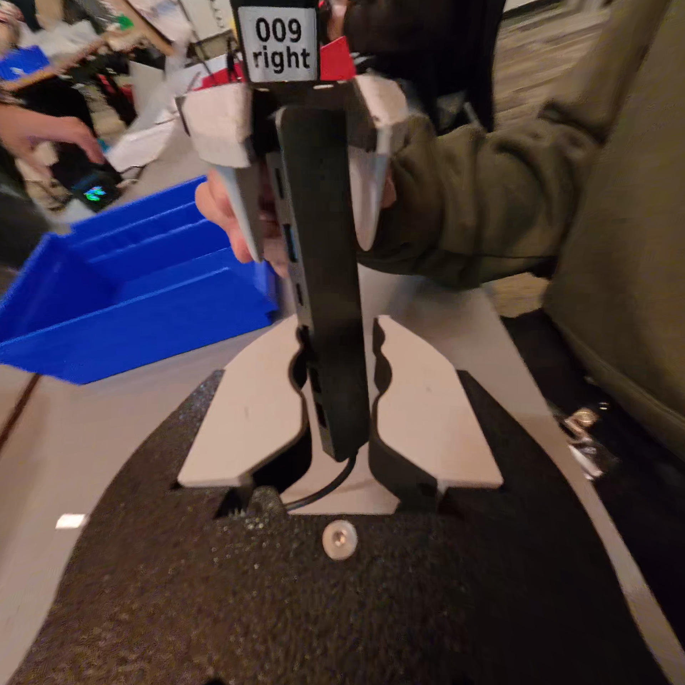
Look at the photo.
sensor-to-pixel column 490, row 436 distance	7.1 centimeters
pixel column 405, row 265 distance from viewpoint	27.0 centimeters
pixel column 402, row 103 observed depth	9.0 centimeters
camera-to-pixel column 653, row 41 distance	18.0 centimeters
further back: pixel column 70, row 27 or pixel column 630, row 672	pixel column 70, row 27
